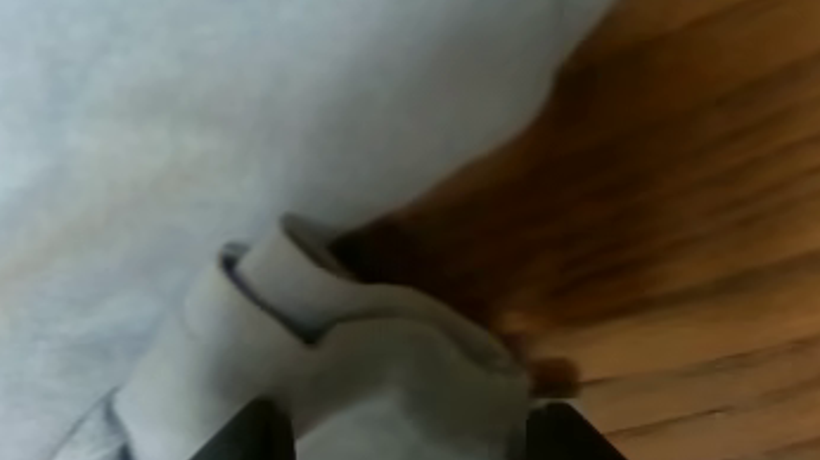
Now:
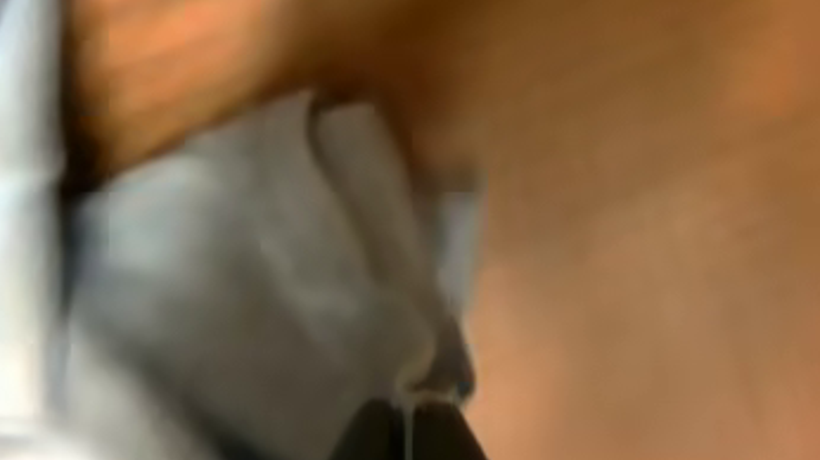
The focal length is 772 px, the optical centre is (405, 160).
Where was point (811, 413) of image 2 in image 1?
out of view
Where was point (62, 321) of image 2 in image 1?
out of view
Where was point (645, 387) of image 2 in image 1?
out of view
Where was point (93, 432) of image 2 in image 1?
out of view
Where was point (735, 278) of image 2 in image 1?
out of view
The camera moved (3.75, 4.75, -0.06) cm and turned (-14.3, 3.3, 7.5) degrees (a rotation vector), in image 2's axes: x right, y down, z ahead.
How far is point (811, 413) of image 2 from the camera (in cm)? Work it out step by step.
Same point in image 1: out of view, so can't triangulate
Estimated depth ≈ 16.7 cm
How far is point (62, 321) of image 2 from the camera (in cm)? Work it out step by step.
Same point in image 1: out of view, so can't triangulate
Estimated depth ≈ 14.6 cm
